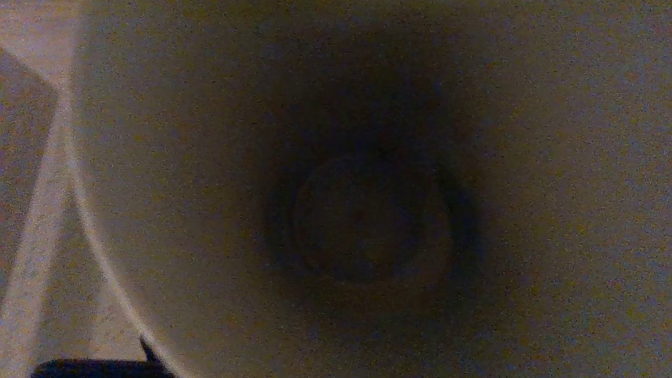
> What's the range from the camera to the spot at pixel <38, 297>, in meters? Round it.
0.18
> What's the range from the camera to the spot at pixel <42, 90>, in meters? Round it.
0.20
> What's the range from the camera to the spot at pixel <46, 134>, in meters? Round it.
0.20
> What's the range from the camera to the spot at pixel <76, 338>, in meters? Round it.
0.19
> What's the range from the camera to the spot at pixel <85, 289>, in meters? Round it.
0.20
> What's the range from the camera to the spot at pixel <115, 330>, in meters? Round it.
0.21
